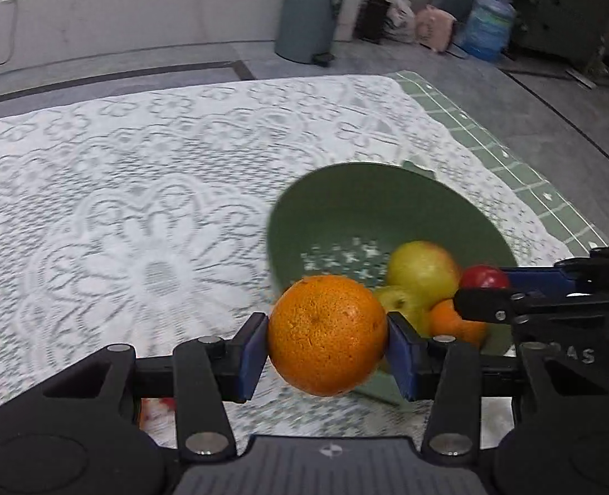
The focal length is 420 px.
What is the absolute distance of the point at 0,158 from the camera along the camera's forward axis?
0.387 metres

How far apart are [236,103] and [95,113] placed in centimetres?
19.1

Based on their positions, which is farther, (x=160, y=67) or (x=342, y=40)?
(x=342, y=40)

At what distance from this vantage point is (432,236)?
0.366 meters

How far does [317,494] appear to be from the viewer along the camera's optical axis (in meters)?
0.051

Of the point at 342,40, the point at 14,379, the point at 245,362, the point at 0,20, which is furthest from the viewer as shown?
the point at 342,40

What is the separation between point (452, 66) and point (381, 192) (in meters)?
2.007

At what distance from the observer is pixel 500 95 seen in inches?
73.20

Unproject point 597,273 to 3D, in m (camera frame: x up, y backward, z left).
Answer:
(-0.017, -0.183, -0.157)

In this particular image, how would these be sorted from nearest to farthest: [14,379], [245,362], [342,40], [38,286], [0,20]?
[245,362]
[14,379]
[38,286]
[0,20]
[342,40]

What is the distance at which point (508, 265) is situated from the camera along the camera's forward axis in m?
0.305

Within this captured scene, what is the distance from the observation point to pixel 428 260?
317 mm

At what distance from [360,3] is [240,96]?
1.595 meters

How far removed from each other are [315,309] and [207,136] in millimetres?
388

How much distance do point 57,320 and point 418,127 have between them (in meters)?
0.522

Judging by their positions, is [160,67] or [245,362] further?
[160,67]

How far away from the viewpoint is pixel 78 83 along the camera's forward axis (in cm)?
128.5

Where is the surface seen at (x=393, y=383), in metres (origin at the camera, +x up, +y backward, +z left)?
(-0.075, -0.215, -0.048)

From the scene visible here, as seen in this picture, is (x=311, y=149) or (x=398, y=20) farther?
(x=398, y=20)

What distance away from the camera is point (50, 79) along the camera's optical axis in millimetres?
1269

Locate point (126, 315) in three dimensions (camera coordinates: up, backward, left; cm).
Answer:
(-5.4, -30.4, 14.0)

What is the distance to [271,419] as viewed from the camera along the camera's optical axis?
0.894 feet

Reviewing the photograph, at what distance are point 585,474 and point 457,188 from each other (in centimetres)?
47.8
